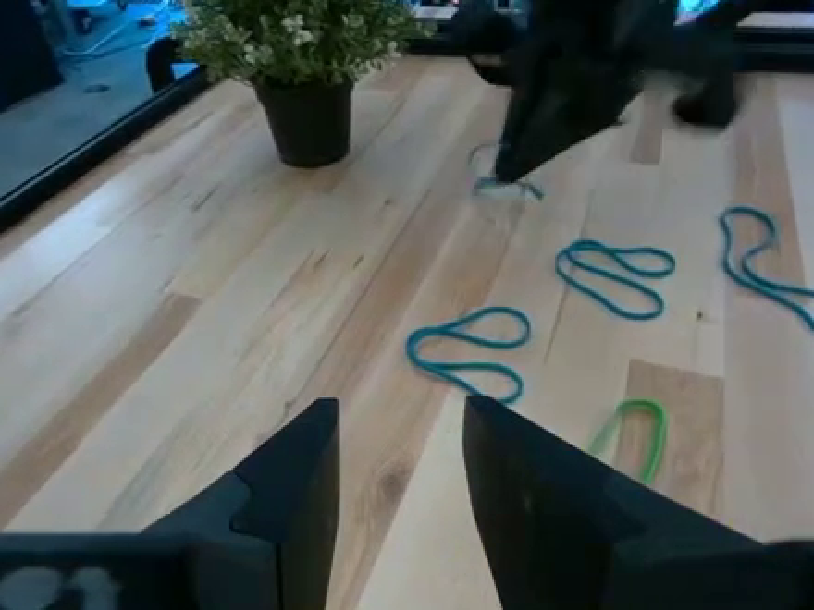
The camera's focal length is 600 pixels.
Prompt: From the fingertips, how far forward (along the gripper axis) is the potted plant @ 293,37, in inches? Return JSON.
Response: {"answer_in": 13.6}

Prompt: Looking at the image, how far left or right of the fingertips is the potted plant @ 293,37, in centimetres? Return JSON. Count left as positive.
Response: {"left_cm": 5.1}

